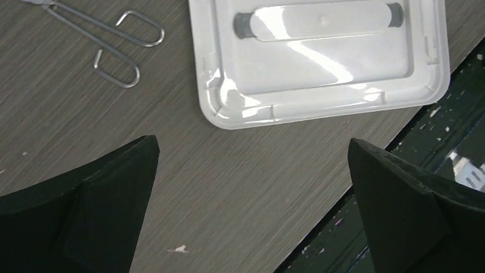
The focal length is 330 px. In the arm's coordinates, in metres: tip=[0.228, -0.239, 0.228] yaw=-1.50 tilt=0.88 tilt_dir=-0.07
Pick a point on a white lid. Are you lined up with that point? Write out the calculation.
White lid: at (315, 17)
Going straight down, the gripper lands at: (221, 118)
Gap right in the picture ≈ 0.106 m
Gap up in the picture ≈ 0.114 m
Picture right, in the arm's axes = (cos(yaw), sin(yaw)) = (cos(-1.50), sin(-1.50)) = (0.071, -0.997)
Picture up, in the arm's axes = (-sin(yaw), cos(yaw)) = (0.997, 0.071)
Move = gap right × picture right + gap up × picture up = 0.106 × (0.071, -0.997) + 0.114 × (0.997, 0.071) = (0.121, -0.098) m
New position = tip + move = (0.228, -0.239) + (0.121, -0.098) = (0.349, -0.337) m
Distance to move = √(0.121² + (-0.098)²) = 0.156 m
Lined up (within 0.02 m)? 0.156 ≥ 0.02, so no
